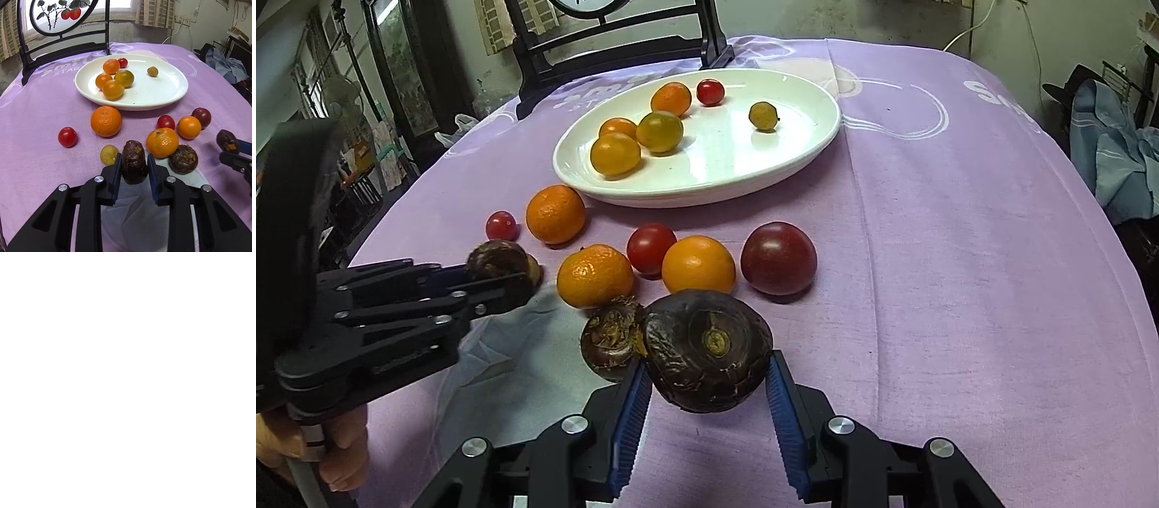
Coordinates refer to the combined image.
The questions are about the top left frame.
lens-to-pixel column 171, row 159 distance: 144 millimetres
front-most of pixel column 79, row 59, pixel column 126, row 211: Pixel column 126, row 211
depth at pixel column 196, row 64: 371 millimetres
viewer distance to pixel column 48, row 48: 715 millimetres
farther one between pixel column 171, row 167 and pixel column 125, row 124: Pixel column 125, row 124
